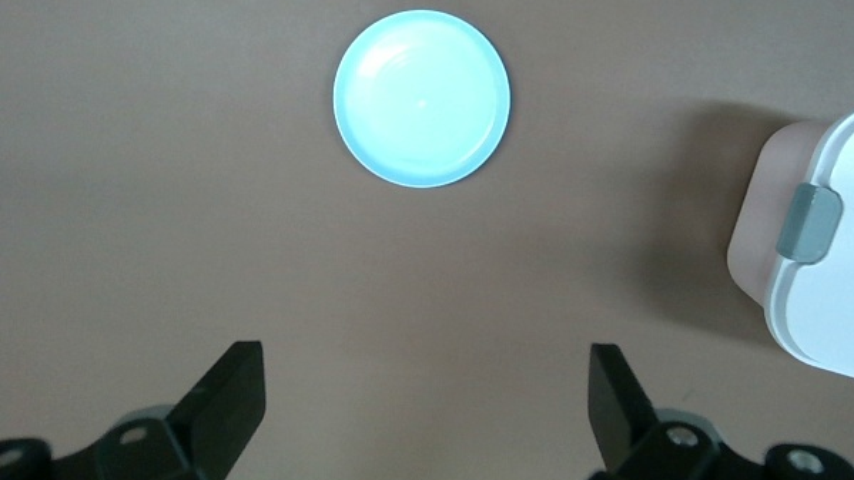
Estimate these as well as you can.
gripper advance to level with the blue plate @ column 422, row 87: 43.4 cm
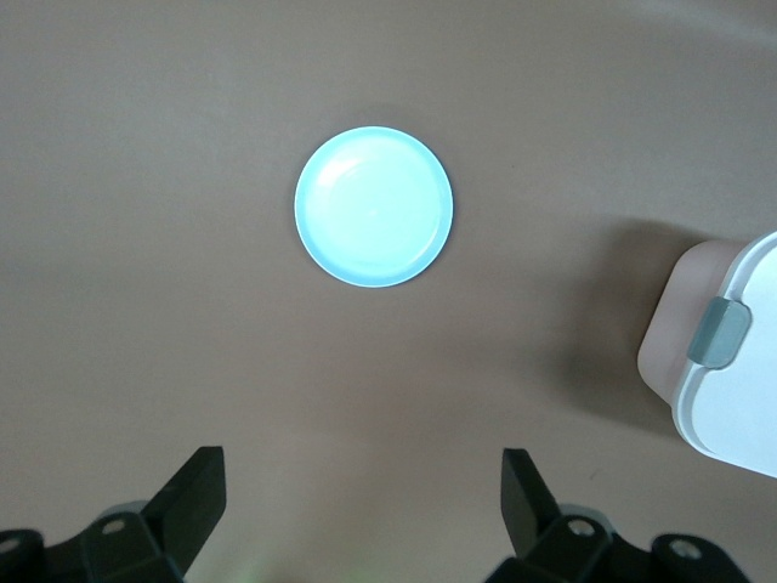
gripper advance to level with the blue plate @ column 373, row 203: 40.8 cm
